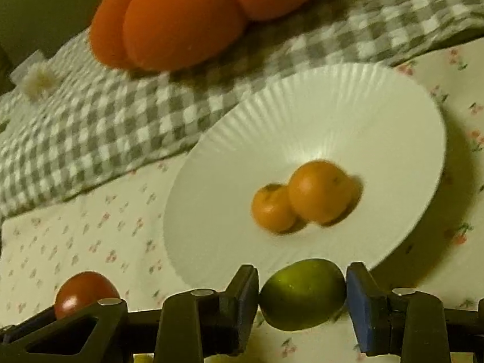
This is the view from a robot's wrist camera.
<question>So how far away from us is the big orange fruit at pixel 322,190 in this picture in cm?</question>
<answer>Close to 26.9 centimetres.</answer>
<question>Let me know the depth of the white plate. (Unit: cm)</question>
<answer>Approximately 31.6 centimetres.</answer>
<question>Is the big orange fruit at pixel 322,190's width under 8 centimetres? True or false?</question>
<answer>true</answer>
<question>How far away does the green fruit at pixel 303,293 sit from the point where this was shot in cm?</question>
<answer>That's 12.5 centimetres.</answer>
